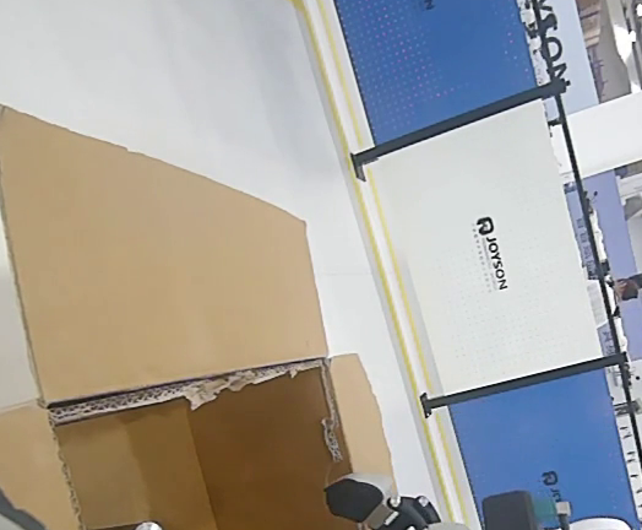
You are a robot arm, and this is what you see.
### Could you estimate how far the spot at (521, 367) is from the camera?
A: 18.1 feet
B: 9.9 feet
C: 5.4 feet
B

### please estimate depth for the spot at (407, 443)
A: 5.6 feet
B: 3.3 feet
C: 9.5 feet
C

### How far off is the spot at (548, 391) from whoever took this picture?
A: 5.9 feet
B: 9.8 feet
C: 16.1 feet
B

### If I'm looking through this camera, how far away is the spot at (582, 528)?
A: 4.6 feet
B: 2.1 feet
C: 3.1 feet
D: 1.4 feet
D

